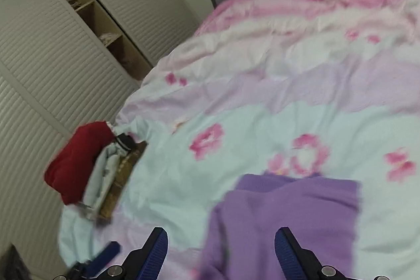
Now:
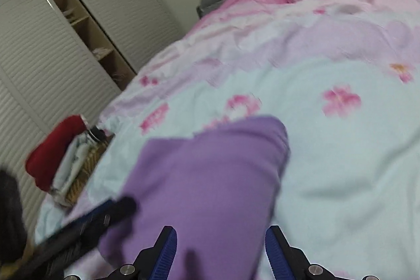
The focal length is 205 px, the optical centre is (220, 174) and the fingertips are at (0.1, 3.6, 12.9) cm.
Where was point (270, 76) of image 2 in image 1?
[338, 119]
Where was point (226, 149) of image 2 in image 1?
[314, 208]
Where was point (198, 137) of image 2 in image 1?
[280, 183]
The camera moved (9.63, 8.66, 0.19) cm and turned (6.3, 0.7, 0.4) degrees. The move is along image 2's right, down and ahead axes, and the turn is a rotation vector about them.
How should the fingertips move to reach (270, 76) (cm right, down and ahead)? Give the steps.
Same point in image 1: (338, 119)
Lens distortion: significant, but it mostly cancels in the depth
Corrected for the turn = (338, 119) rotated by (-6.3, -0.7, -0.4) degrees = (332, 142)
Parallax in y = 142 - 76 = 66 px
Pixels from centre = 142 - 174 = -32 px
Depth = (focal length × move down - pixels from centre × move ahead) / parallax = (205 × 8.66 - (-32) × 0.19) / 66 = (1775.3 - (-6.08)) / 66 = 1781.38 / 66 = 27.0 cm
Right of the camera ≈ 7.3 cm
Down from the camera ≈ -14.4 cm
Offset = (right, down, depth) - fingertips = (7.3, -14.4, 27.0) - (0.1, 3.6, 12.9) = (7.2, -18.0, 14.1) cm
Is that point where the fingertips would close? no
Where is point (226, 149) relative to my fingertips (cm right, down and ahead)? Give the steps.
Same point in image 1: (314, 208)
Lens distortion: too large to triangulate
Depth by eye ≈ 20.1 cm
Right of the camera = (x - centre x) × depth / focal length = (226 - 220) × 20.1 / 205 = 0.6 cm
Down from the camera = (y - centre y) × depth / focal length = (149 - 174) × 20.1 / 205 = -2.5 cm
Offset = (right, down, depth) - fingertips = (0.6, -2.5, 20.1) - (0.1, 3.6, 12.9) = (0.5, -6.1, 7.2) cm
Is that point where the fingertips would close? no
